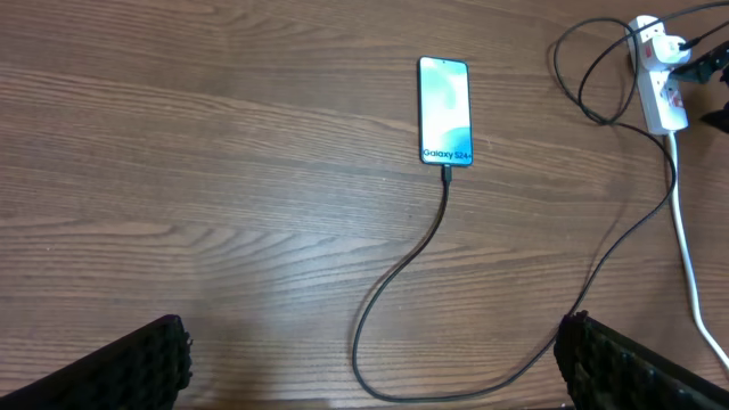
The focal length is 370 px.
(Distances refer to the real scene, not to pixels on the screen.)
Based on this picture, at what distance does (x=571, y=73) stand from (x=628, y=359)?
643mm

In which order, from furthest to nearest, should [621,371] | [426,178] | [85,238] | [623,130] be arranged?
[623,130]
[426,178]
[85,238]
[621,371]

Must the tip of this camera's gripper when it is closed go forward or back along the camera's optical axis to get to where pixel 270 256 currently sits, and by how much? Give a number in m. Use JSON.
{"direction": "forward", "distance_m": 0.334}

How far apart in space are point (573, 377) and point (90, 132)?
1.613 ft

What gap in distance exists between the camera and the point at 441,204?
0.493 metres

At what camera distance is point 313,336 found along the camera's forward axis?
1.392 feet

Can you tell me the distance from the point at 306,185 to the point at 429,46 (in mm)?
278

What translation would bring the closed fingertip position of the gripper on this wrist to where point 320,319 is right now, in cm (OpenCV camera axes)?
(-5.1, 9.8, 33.4)

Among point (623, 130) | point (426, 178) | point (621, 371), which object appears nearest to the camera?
point (621, 371)

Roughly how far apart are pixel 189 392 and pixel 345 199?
0.270 meters

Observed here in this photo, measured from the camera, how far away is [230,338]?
1.322 feet

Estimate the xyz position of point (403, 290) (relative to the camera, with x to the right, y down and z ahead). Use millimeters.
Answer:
(48, 106, 460)

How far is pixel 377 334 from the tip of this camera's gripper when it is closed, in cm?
36.8

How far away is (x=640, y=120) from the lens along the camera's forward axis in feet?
2.011

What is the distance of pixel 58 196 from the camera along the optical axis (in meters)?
0.388

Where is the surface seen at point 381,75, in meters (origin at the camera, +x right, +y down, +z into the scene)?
(0.021, -0.178, 0.508)

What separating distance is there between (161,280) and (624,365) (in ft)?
1.397

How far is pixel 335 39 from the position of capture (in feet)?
1.646

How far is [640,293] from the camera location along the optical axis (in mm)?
548

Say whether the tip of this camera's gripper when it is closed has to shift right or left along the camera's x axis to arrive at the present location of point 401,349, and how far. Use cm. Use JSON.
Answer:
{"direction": "right", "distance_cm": 4.5}

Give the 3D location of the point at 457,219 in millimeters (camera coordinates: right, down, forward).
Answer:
(123, 18, 496)

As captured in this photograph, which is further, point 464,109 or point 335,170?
point 464,109

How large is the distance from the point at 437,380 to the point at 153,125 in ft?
1.486

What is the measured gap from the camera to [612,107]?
0.603m

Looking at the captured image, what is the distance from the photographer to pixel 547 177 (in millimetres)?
545

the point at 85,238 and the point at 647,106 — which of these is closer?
the point at 85,238
